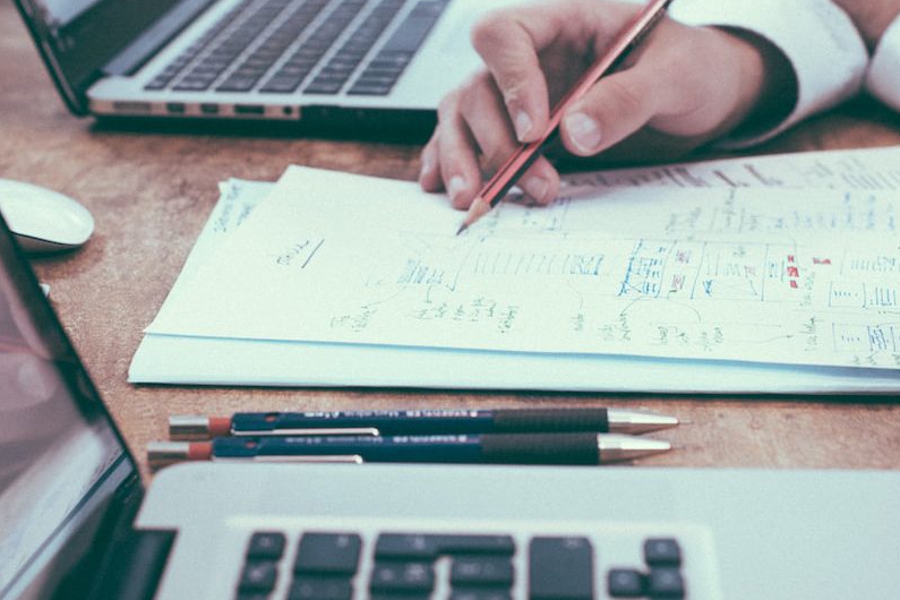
Q1. How much length does the pen on desk at (416, 451) have? A rough figure will do.
A1. 14 centimetres

Q2. If you measured from the camera, would the laptop keyboard at (311, 39) or the pen on desk at (416, 451) be closer?
A2. the pen on desk

Q3. Give the depth of the pen sketch on paper at (599, 271) relative to the camera. A rough figure will do.
A3. 42 centimetres

